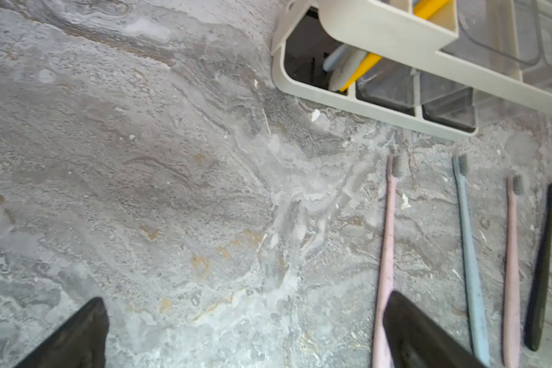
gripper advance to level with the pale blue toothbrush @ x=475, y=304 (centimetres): 10.8
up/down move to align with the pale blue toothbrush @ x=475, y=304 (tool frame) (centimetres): down 15.3
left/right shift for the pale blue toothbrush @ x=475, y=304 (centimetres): right 21.6
